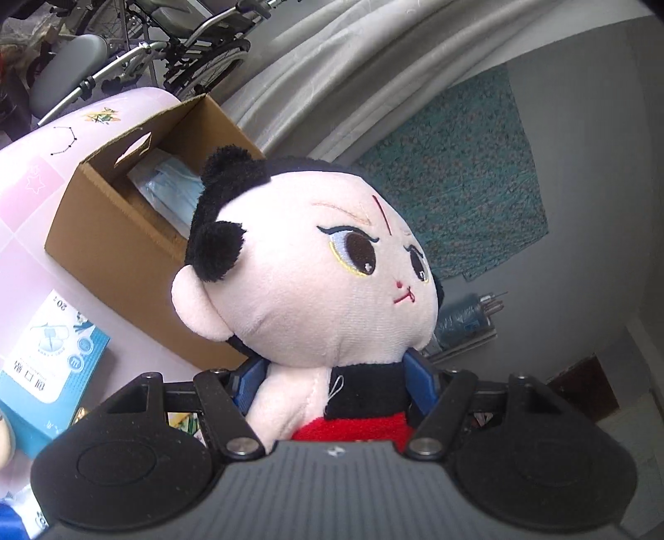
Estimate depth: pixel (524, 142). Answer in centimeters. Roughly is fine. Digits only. 140
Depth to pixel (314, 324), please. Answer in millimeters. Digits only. 99
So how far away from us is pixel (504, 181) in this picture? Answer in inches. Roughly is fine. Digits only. 62
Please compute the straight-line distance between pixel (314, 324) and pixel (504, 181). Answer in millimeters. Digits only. 1875
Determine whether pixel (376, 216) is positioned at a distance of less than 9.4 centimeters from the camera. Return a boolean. False
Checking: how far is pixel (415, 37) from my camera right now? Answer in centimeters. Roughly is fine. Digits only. 66
